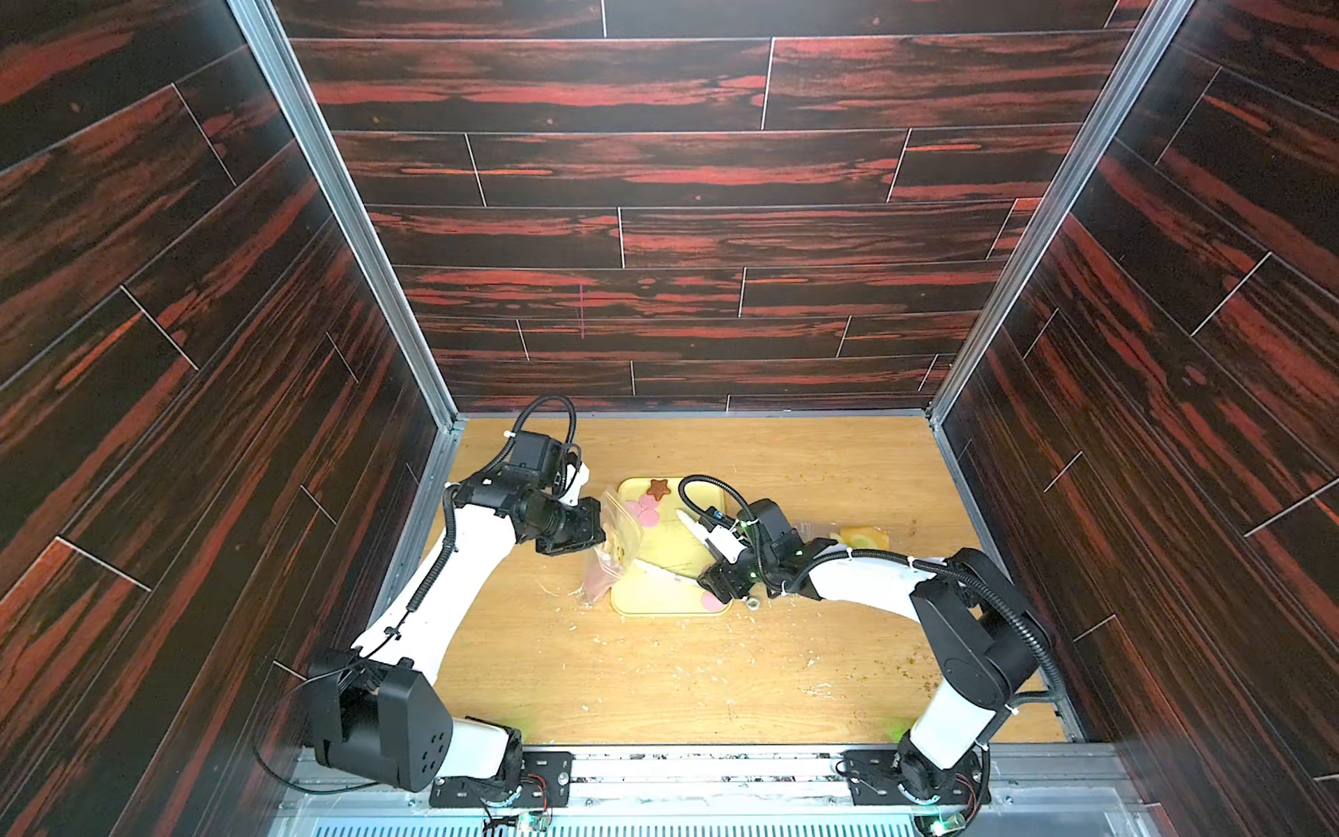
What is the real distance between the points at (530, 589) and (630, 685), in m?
0.256
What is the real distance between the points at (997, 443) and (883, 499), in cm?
24.6
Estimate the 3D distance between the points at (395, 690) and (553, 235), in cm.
76.7
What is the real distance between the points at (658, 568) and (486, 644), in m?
0.330
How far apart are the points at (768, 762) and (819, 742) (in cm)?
8.5
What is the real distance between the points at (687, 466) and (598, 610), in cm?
37.5
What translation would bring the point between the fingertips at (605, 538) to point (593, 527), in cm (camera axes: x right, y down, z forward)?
-0.3, -3.1, -10.5
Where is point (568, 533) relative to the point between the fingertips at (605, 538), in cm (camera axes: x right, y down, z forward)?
-3.7, -2.3, -10.8
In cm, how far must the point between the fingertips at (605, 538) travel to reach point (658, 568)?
16.5
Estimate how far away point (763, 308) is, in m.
1.018
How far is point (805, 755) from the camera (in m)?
0.782
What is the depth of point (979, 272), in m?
0.960
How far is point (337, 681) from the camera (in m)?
0.404
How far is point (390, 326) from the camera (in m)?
1.012
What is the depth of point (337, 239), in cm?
86.9
